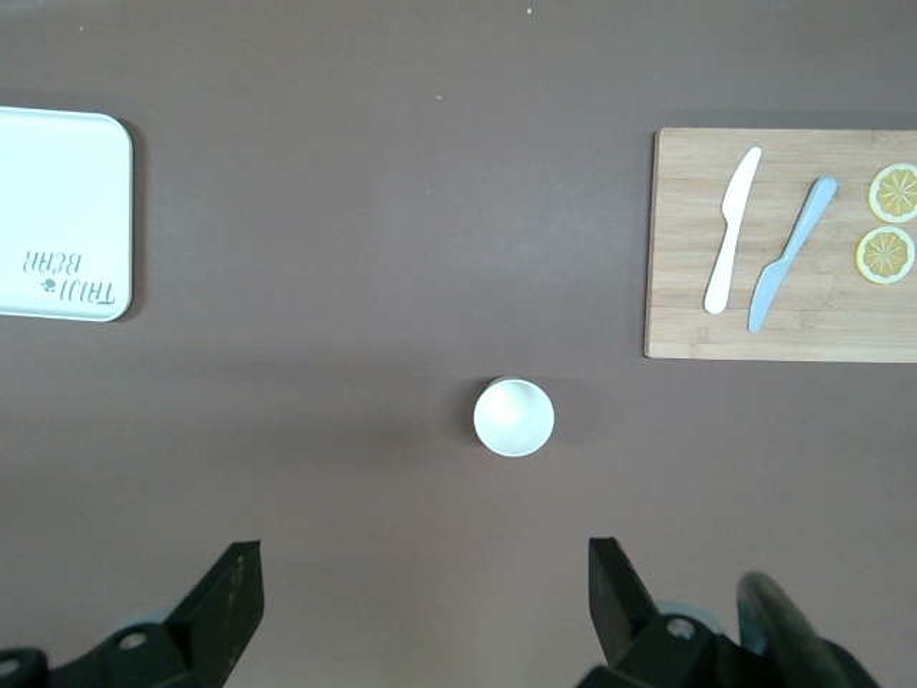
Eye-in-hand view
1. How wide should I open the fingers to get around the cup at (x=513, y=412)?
Approx. 3.2 in
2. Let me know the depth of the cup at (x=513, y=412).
Approx. 23.3 in
